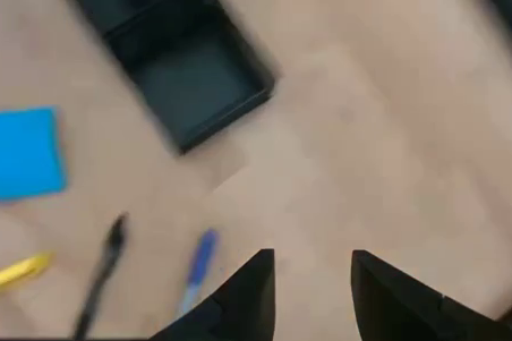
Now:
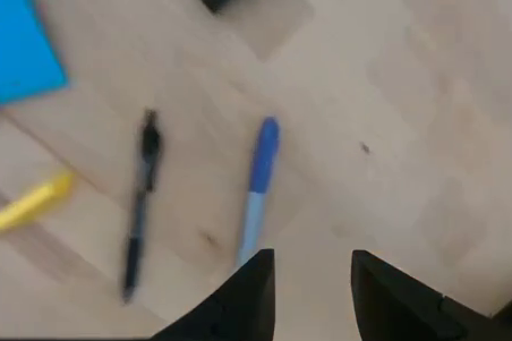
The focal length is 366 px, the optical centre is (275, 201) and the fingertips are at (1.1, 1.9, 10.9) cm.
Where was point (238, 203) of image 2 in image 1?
[176, 294]
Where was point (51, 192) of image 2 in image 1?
[32, 264]
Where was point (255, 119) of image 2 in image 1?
[200, 230]
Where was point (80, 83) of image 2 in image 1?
[74, 189]
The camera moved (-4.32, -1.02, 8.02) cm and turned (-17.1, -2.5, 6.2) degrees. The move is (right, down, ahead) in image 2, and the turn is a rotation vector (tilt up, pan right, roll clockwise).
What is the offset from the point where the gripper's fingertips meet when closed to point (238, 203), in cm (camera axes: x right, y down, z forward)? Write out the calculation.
In image 1: (176, 294)
Lens distortion: small
Without the rotation = (176, 294) rotated by (17.1, 2.5, -6.2) degrees = (200, 191)
Shift in x = 200 - 238 = -38 px
Pixels from centre = 200 - 275 = -75 px
Depth = (focal length * move right - pixels from centre * move ahead) / shift = (366 * (-4.32) - (-75) * 8.02) / (-38) = (-1581.12 - (-601.5)) / (-38) = -979.62 / (-38) = 25.8 cm
Right of the camera = (x - centre x) * depth / focal length = (238 - 275) * 25.8 / 366 = -2.6 cm
Down from the camera = (y - centre y) * depth / focal length = (203 - 201) * 25.8 / 366 = 0.1 cm
From the fingertips = (right, down, depth) - fingertips = (-2.6, 0.1, 25.8) - (1.1, 1.9, 10.9) = (-3.7, -1.8, 14.9) cm
Between the fingers? no
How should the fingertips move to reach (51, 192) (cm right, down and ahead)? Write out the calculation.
In image 1: (32, 264)
Lens distortion: small, but the parallax is too slight for a reliable depth
Depth ~ 23.9 cm
Right of the camera ~ -14.8 cm
Down from the camera ~ -0.6 cm
From the fingertips = (right, down, depth) - fingertips = (-14.8, -0.6, 23.9) - (1.1, 1.9, 10.9) = (-15.9, -2.5, 13.0) cm
Between the fingers? no
